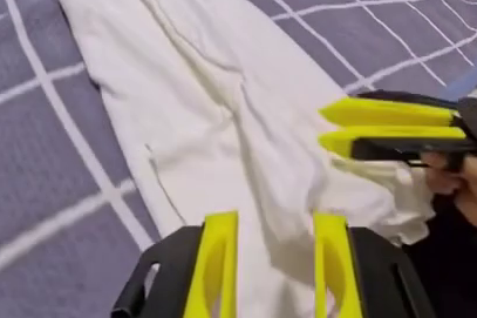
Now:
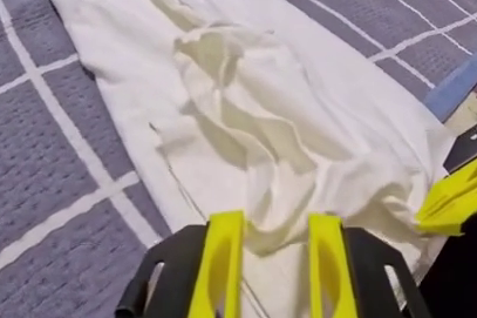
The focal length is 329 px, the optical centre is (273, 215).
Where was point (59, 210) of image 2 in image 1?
[66, 208]
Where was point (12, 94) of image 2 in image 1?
[24, 97]
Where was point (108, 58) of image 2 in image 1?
[112, 73]
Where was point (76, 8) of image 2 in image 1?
[84, 18]
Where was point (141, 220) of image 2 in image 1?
[137, 225]
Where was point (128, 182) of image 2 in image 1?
[127, 189]
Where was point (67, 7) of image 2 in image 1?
[76, 15]
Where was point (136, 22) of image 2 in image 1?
[139, 40]
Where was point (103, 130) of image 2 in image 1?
[106, 140]
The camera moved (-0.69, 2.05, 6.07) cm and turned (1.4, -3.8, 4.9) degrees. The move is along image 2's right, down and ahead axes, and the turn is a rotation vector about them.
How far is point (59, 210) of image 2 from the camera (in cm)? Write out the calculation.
Match in image 1: (66, 208)
Lens distortion: too large to triangulate
Estimated depth ≈ 22.5 cm
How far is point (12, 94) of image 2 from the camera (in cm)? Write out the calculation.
Match in image 1: (24, 97)
Lens distortion: too large to triangulate
Estimated depth ≈ 26.5 cm
